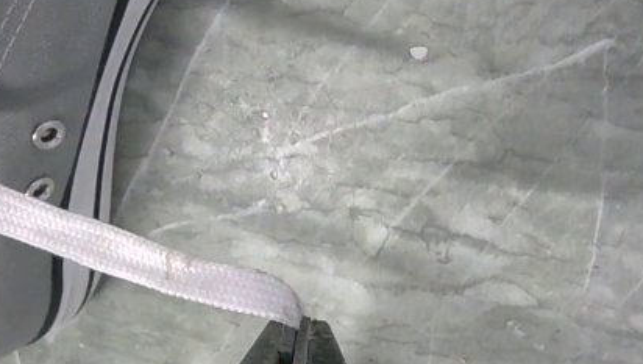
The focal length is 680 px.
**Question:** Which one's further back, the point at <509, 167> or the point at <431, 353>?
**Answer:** point at <431, 353>

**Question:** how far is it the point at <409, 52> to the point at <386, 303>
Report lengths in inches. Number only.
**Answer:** 3.1

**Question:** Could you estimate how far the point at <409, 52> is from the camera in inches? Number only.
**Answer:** 7.1

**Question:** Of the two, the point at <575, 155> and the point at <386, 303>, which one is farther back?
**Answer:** point at <386, 303>

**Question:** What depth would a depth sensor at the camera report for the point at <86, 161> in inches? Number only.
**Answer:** 7.4

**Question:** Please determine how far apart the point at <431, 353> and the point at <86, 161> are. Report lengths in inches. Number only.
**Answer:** 4.7

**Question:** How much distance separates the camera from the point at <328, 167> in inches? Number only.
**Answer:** 7.9

